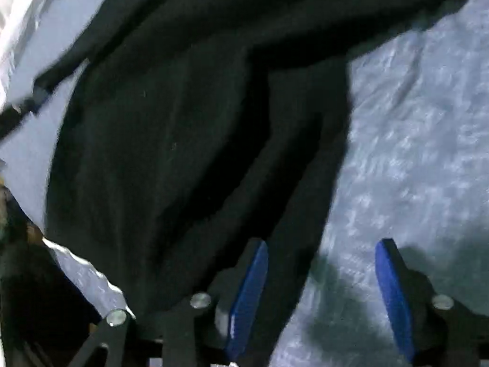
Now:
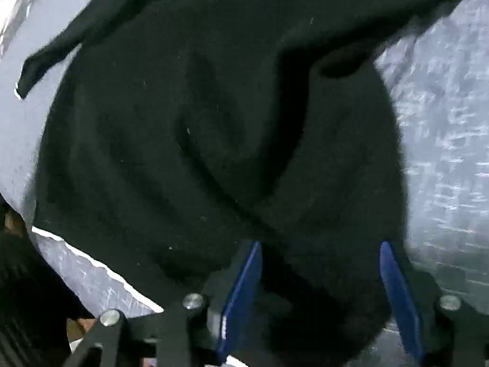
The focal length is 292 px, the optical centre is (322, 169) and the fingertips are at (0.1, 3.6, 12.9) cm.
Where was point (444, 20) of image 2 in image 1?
[453, 23]
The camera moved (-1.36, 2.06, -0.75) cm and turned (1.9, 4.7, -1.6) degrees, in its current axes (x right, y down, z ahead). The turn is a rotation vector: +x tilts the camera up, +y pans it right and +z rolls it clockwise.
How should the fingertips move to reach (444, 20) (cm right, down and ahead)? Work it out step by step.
Match in image 1: (453, 23)
Lens distortion: too large to triangulate
Depth by eye ≈ 19.7 cm
Right of the camera ≈ 9.8 cm
Down from the camera ≈ -12.0 cm
Offset = (right, down, depth) − fingertips = (9.8, -12.0, 19.7) − (0.1, 3.6, 12.9) = (9.7, -15.6, 6.8) cm
Between the fingers? no
